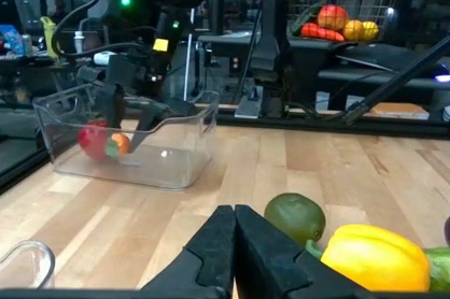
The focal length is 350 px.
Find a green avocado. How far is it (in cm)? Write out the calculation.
Location: (293, 212)
Endpoints: (274, 199), (321, 234)
Size in the image = √((321 − 274)² + (234 − 199)²) = 59 px
Physical size ≈ 6.2 cm
Depth = focal length × physical size / size in the image = 350 × 6.2 / 59 = 36.8 cm
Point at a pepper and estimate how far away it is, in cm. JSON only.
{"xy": [369, 254], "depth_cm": 26.0}
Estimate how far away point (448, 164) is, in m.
0.584
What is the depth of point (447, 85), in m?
0.878
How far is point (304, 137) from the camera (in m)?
0.700
